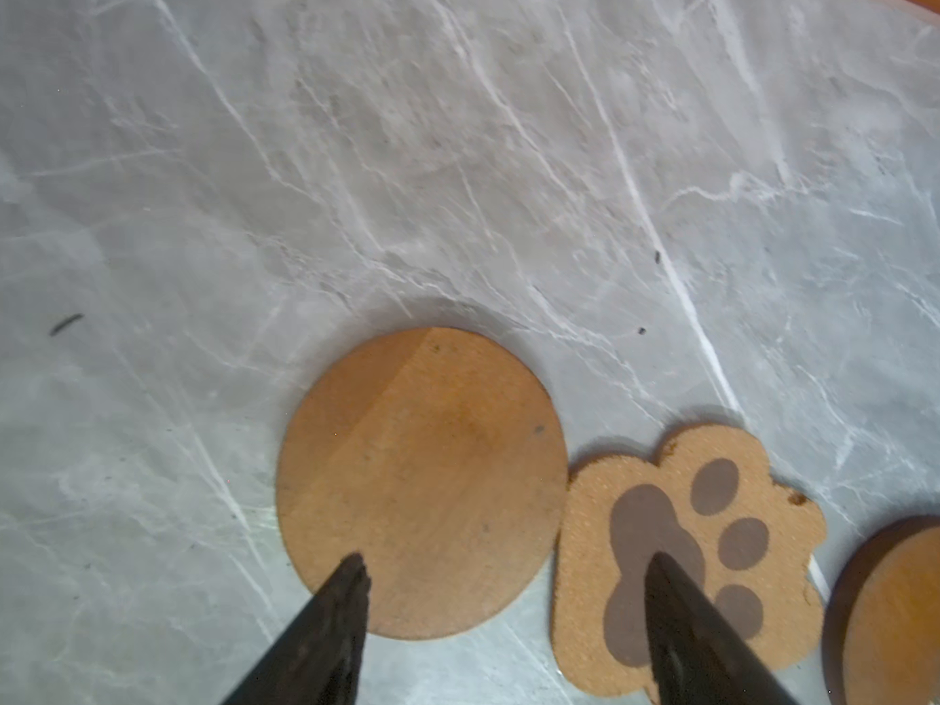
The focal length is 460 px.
- Is the robot's tool lined up with the scuffed brown disc coaster at (423, 452), allowing 3 cm of error? Answer yes or no.
= No
- Robot, is the paw-print coaster at (703, 506) under 18 cm from your finger tips? Answer yes or no.
= Yes
- what's the side-to-side gap from the fingers to the scratched brown disc at (938, 636)
[centimetres] No need to be exact. Leave out the unit. Positive means left.
= -19
- How much more forward travel do the fingers need to be level with the scratched brown disc at (938, 636)? [centimetres] No need to be exact. Leave out the unit.
= 6
- Tell me how far into the scene the scuffed brown disc coaster at (423, 452) sits, measured from the camera. [centimetres] No need to be exact. Leave out the unit.
= 17
